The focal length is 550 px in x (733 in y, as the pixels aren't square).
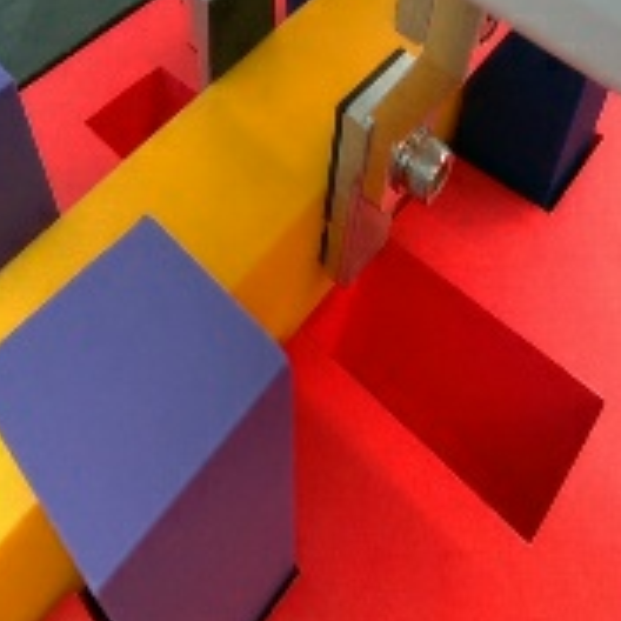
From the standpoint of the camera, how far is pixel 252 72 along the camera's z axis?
0.448 feet

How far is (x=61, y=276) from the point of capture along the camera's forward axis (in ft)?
0.34

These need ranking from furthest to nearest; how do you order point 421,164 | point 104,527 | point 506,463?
point 506,463 → point 421,164 → point 104,527

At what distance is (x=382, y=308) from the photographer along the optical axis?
6.72 inches

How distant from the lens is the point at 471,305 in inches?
5.78

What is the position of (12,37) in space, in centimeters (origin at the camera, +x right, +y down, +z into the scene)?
(-16.1, -11.1, 28.1)

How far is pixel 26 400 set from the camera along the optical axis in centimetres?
6.8

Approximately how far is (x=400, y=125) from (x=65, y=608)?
0.318 feet

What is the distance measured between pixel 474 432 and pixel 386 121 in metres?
0.09

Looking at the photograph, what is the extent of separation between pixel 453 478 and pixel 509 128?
0.250 ft

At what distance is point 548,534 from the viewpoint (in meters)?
0.12

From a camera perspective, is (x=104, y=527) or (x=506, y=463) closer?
(x=104, y=527)

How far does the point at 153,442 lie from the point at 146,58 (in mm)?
168

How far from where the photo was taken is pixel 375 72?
0.379 feet

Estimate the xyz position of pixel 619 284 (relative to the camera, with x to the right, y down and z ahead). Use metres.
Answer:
(0.078, -0.005, 0.148)

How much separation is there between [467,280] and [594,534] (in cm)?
5.4

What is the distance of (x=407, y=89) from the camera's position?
4.20 inches

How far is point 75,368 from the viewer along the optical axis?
71 mm

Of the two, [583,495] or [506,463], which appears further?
[506,463]

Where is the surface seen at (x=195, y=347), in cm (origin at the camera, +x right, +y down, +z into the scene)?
(-1.5, 0.4, 7.1)

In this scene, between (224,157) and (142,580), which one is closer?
(142,580)

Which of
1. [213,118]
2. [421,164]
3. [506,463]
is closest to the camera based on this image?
[421,164]
